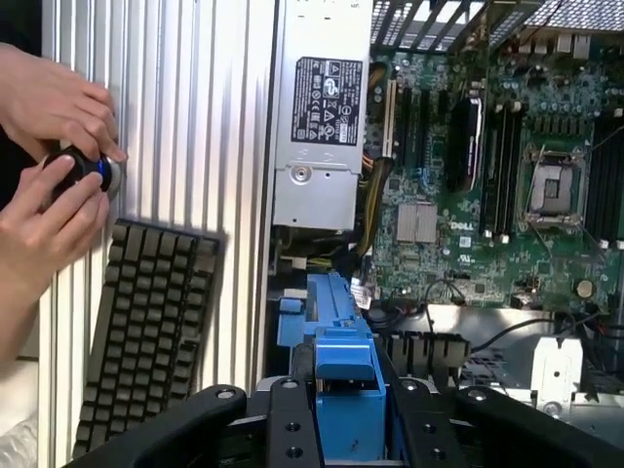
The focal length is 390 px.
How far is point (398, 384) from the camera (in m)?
0.109
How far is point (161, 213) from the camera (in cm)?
46.6
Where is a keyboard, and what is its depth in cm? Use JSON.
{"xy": [147, 342], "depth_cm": 43.8}
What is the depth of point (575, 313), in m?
0.454
